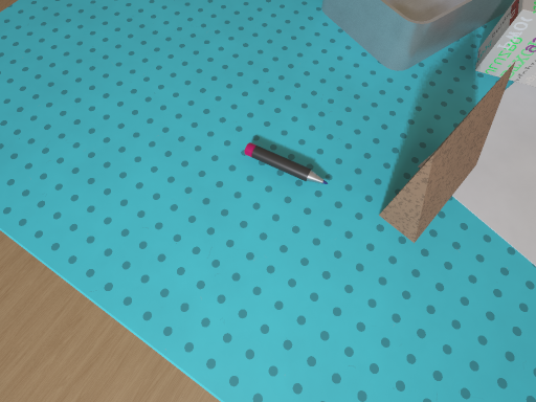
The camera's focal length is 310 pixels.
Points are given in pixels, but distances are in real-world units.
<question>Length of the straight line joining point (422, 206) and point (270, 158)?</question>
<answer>6.3 inches</answer>
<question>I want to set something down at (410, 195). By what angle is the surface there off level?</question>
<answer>90°</answer>
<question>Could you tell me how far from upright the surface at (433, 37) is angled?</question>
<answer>0°</answer>
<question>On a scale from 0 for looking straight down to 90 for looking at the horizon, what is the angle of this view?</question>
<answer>24°</answer>
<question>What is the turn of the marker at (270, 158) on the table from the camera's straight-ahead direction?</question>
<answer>64°</answer>
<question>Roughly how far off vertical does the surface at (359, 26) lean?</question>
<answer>0°</answer>
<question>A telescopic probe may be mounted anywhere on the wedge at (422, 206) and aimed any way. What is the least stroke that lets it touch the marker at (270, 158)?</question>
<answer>2.5 inches</answer>
